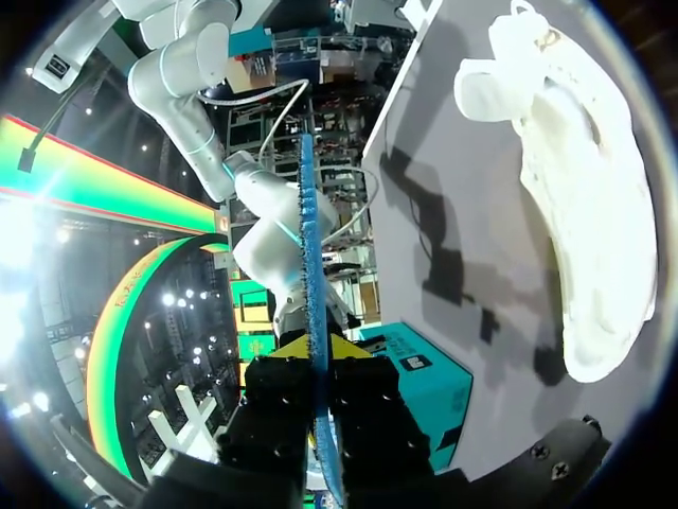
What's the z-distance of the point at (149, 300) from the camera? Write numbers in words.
Three hundred forty-nine centimetres.
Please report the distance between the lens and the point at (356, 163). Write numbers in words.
Two hundred fifty centimetres.
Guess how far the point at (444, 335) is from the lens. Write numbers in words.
Thirty-nine centimetres.
